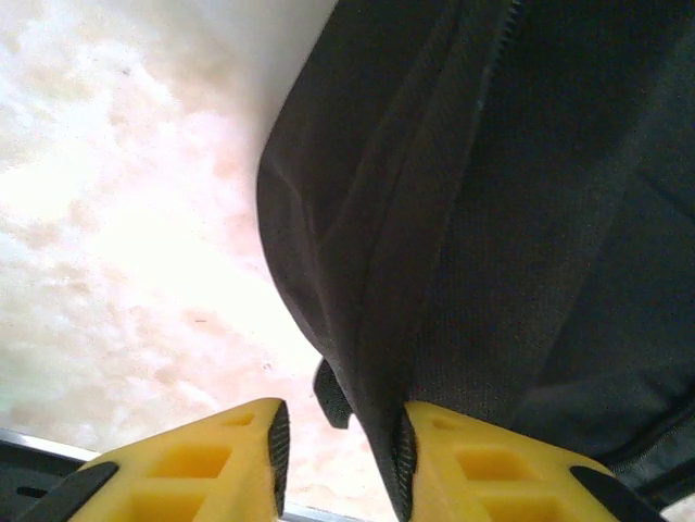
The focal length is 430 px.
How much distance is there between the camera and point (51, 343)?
19.2cm

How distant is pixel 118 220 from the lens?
0.177 metres

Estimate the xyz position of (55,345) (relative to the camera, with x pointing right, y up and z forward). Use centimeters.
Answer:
(-13.0, -3.7, 19.3)

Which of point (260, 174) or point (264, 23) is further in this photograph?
point (260, 174)

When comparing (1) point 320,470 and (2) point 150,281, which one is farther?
(1) point 320,470

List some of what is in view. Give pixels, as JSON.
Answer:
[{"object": "large soft black fabric backpack", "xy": [522, 218]}]

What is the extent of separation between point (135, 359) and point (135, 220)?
7.2 cm

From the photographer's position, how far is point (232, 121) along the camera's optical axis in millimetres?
172

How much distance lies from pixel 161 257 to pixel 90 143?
0.175ft

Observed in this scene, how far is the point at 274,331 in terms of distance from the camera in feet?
0.727

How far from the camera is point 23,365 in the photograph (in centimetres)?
19.3

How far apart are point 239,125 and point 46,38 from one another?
6.9 cm

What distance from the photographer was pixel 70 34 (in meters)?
0.146

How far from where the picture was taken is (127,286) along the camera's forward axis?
0.190 m

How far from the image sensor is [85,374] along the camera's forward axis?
20.3cm

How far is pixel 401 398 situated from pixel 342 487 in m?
0.241

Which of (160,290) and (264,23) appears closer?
(264,23)

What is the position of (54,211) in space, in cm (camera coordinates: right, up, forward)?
(-11.4, 2.1, 16.9)
